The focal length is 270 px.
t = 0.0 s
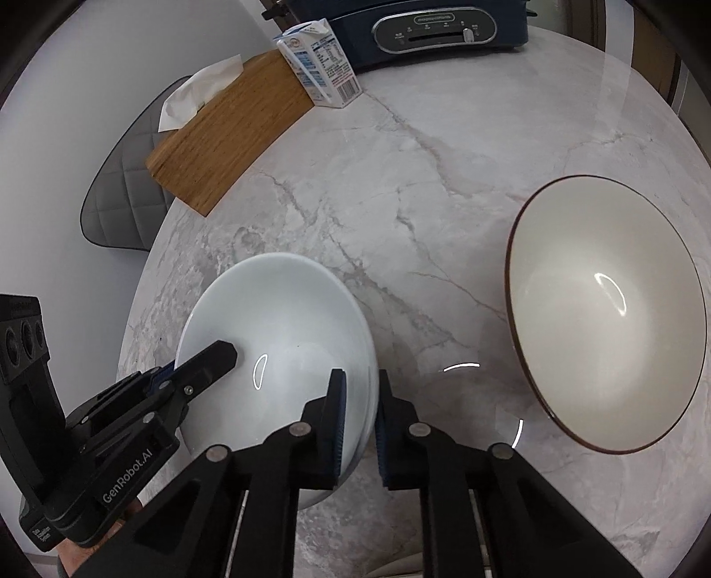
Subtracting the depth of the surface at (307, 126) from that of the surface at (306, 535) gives -13 cm.
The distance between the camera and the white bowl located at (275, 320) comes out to 16 cm.
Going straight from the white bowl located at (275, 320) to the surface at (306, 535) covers 15 cm.
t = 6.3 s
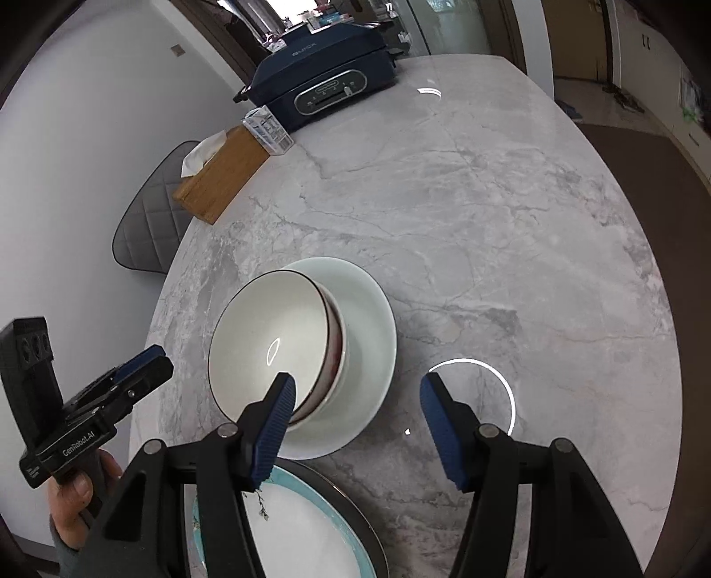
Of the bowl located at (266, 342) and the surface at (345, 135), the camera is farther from the surface at (345, 135).
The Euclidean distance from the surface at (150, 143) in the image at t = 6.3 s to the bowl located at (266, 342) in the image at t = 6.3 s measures 121 cm.
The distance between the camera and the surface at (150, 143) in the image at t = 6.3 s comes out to 74 cm.
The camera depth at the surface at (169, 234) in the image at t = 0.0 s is 31 cm.
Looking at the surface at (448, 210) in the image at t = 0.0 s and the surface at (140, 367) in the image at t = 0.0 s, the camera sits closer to the surface at (448, 210) in the image at t = 0.0 s.
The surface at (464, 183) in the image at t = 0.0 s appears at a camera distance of 17 cm.
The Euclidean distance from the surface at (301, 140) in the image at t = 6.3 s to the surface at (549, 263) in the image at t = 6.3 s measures 50 cm.
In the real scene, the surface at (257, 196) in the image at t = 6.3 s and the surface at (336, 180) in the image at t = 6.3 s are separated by 18 cm, point to point.
